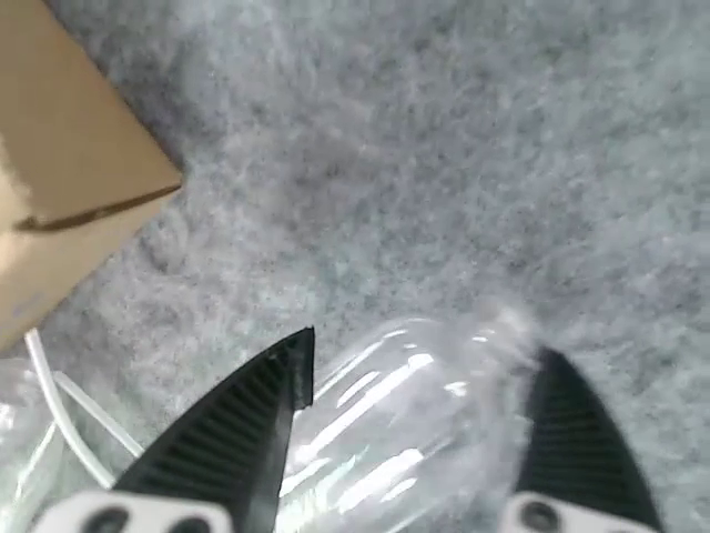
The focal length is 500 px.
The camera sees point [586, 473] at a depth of 3 in.
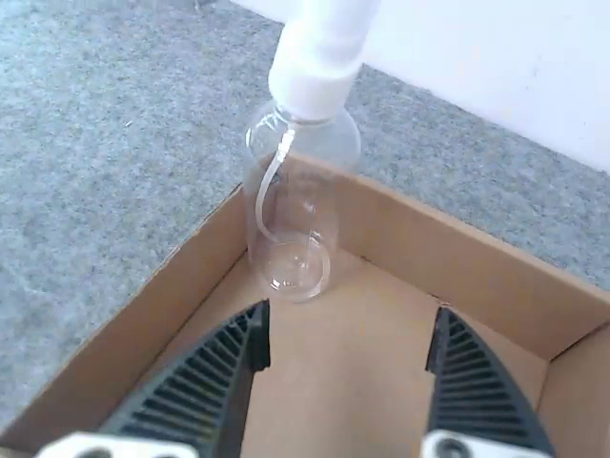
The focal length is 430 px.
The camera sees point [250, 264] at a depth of 9 in.
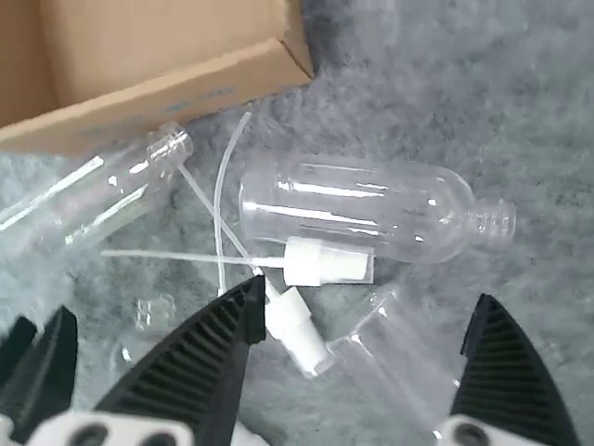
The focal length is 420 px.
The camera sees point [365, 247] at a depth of 8 in.
